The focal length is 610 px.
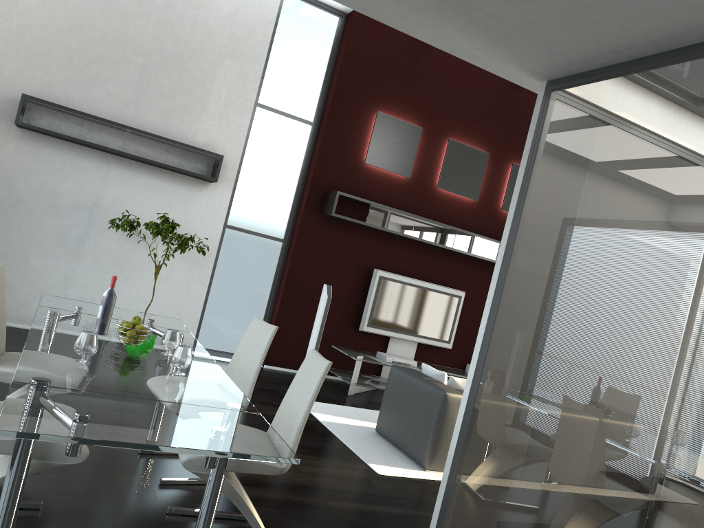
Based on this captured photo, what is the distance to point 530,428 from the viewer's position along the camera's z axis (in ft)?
9.61

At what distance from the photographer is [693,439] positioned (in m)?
2.21

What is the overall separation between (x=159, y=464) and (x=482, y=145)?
6261 millimetres

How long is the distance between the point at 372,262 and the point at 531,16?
531 cm

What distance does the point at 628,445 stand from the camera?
244 cm

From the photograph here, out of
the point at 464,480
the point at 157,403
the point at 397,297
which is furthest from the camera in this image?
the point at 397,297

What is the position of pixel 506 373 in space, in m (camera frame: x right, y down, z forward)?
(0.80, 0.57, 3.16)

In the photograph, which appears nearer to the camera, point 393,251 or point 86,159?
point 86,159

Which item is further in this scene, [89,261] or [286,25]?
[286,25]

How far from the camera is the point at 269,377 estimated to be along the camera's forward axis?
6.92 m

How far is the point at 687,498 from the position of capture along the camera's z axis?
7.16 ft

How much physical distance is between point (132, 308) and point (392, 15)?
4.82 m

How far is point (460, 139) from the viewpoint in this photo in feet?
27.1

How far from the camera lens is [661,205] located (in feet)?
8.40

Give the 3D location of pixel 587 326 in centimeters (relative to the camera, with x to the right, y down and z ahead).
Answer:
(107, 28, 276)

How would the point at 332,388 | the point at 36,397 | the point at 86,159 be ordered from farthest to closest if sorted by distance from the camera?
the point at 332,388, the point at 86,159, the point at 36,397

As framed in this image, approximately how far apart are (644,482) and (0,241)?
240 inches

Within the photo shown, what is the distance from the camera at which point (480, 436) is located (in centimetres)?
323

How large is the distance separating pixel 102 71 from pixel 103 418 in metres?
5.34

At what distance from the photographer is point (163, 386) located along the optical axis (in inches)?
102

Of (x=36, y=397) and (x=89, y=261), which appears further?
(x=89, y=261)

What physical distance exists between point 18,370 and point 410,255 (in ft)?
20.2

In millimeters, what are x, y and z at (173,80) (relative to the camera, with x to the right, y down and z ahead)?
(-1950, -2003, 6664)
